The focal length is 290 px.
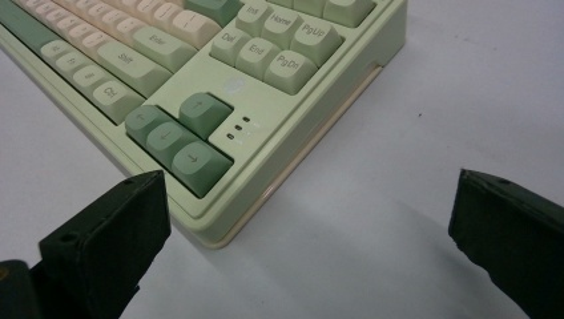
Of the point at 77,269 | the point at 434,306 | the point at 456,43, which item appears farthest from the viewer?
the point at 456,43

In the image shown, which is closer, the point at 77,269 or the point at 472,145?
the point at 77,269

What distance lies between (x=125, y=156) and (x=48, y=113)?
0.106 meters

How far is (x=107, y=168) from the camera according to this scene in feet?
0.499

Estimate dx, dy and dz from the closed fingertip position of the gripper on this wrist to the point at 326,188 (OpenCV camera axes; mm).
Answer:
(11, 6, 14)

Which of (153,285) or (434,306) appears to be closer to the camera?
(434,306)

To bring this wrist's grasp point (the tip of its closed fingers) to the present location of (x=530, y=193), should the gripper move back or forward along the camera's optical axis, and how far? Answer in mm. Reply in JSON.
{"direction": "back", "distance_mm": 45}

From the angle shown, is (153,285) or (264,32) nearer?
(153,285)

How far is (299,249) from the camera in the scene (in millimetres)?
115

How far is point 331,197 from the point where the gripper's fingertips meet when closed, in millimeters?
20

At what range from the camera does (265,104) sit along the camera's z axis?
0.124m

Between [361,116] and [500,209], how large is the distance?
0.084 m

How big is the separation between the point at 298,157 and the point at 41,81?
0.520 ft

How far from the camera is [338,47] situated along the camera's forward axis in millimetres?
132

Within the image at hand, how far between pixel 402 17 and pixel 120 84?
14.7 cm

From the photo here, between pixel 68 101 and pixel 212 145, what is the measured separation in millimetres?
93

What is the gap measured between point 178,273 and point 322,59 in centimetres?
11.0

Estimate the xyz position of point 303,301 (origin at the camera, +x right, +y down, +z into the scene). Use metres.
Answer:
(0.008, 0.052, 0.105)

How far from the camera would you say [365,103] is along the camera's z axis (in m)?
0.148

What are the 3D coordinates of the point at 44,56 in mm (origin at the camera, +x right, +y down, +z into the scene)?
(-142, -61, 171)

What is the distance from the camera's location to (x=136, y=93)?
0.469ft

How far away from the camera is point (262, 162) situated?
113 millimetres

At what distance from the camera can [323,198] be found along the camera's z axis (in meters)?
0.124

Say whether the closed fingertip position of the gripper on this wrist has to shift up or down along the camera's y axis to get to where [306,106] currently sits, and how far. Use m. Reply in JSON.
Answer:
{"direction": "up", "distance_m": 0.028}

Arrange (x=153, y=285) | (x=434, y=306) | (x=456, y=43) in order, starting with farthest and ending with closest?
(x=456, y=43) > (x=153, y=285) > (x=434, y=306)

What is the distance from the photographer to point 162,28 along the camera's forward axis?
0.541 feet

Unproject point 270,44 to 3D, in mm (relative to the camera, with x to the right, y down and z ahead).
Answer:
(-5, -53, 132)
